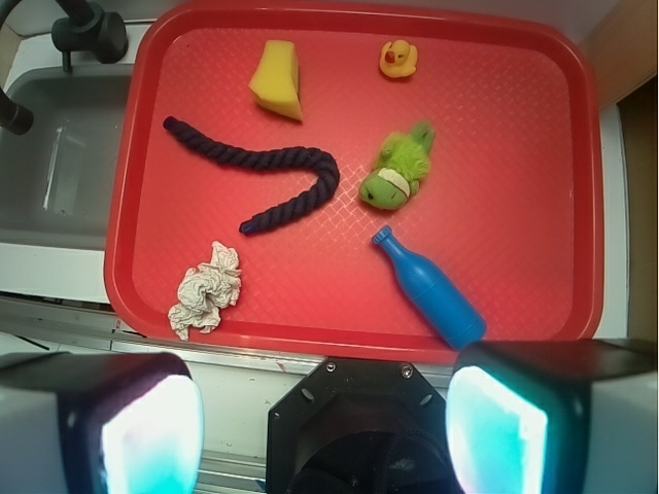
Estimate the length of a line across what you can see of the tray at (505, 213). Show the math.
Physical span ≈ 44.2 cm
Edge pixels: (117, 165), (601, 196)
Apparent span = √((601 - 117)² + (196 - 165)²) = 485 px
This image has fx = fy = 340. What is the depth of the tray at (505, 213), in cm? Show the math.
Depth = focal length × physical span / apparent span = 340 × 44.2 / 485 = 31.0 cm
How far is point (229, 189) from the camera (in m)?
0.31
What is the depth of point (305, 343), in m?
0.28
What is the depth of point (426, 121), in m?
0.31
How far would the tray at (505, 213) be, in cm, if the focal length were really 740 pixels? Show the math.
Depth = focal length × physical span / apparent span = 740 × 44.2 / 485 = 67.4 cm
